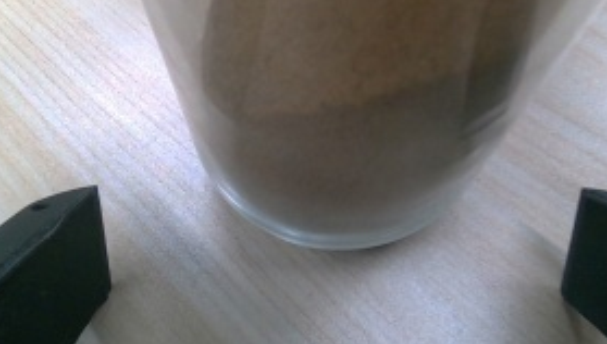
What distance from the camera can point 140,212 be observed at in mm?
127

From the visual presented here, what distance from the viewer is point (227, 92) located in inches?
2.97

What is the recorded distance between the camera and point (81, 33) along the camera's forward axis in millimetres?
156

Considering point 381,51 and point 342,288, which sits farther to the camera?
point 342,288

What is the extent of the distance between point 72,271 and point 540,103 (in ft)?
0.452

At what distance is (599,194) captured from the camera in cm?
8.7

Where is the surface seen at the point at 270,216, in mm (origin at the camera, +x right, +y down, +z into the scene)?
(-8, 11, 114)

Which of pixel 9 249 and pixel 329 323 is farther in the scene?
pixel 329 323

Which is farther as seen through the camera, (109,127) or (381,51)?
(109,127)

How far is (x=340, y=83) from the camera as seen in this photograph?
0.067 meters

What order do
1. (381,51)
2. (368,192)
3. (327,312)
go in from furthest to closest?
(327,312) > (368,192) > (381,51)

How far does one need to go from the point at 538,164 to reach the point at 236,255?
0.295ft

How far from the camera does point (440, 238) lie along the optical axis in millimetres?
127

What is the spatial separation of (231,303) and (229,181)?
3.1 cm

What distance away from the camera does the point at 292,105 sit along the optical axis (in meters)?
0.073

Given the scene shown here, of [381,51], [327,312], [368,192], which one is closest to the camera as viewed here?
[381,51]

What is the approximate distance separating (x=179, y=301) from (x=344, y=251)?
0.044 metres

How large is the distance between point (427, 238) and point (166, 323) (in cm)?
7.0

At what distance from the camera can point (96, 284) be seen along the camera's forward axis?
0.087 meters

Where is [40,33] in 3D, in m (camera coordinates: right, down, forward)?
(-0.088, -0.046, 0.155)

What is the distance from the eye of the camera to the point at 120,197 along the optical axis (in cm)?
12.9

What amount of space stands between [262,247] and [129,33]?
8.7 cm

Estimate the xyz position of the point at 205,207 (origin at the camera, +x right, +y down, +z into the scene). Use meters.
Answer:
(-0.027, 0.010, 0.129)
